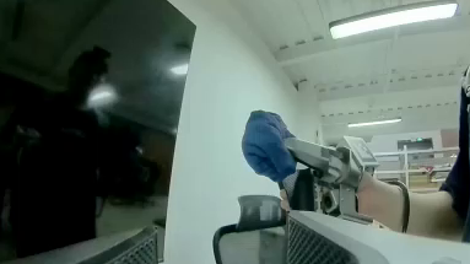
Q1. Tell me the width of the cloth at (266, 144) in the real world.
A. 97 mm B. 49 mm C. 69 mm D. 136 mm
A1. C

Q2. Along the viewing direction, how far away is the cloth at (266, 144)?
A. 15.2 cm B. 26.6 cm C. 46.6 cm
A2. B

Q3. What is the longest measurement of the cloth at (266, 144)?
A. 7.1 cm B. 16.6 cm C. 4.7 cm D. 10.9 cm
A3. D

